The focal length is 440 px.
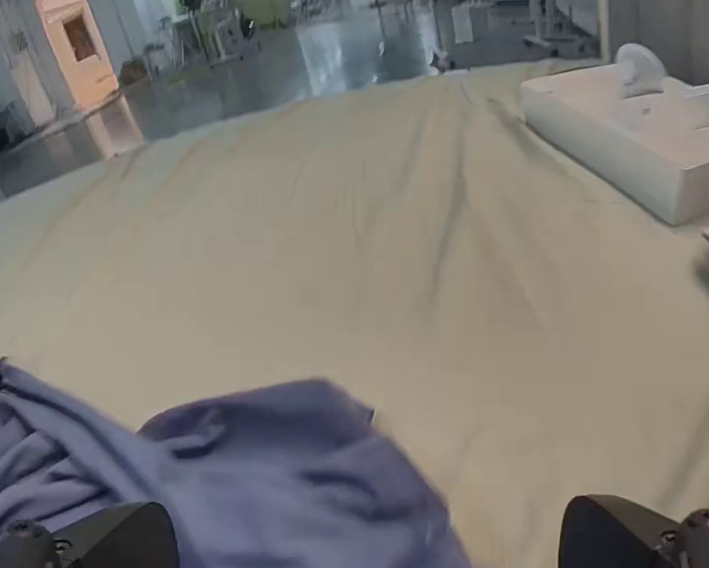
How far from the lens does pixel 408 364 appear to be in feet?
0.980

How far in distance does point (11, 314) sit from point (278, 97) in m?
2.841

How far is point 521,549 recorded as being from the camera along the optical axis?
0.188 metres

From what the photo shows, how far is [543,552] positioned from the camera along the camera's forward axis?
0.183 m

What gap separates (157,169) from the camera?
763mm

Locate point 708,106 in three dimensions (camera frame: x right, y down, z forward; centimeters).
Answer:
(40.7, -21.4, 37.5)

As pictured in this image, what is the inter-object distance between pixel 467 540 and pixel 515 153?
442mm

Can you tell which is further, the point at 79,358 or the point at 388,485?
the point at 79,358

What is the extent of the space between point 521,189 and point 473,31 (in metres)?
3.598

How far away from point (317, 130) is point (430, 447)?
586 mm

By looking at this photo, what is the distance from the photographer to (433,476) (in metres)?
0.232

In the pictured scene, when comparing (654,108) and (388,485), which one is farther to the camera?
(654,108)

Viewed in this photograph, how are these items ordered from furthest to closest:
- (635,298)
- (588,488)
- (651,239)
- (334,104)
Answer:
(334,104) → (651,239) → (635,298) → (588,488)

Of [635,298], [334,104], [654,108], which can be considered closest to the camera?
[635,298]

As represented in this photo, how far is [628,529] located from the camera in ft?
0.225

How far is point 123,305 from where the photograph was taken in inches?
17.04

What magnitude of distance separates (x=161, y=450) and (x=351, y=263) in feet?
0.742

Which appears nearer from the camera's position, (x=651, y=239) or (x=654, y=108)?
(x=651, y=239)

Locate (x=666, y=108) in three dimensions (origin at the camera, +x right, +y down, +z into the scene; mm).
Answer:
(332, -194, 374)

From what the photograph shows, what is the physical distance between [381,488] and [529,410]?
0.354ft

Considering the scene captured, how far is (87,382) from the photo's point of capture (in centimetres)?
35.4

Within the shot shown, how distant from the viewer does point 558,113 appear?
0.475m

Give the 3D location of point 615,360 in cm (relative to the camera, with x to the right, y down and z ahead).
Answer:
(17.6, 5.0, 26.0)
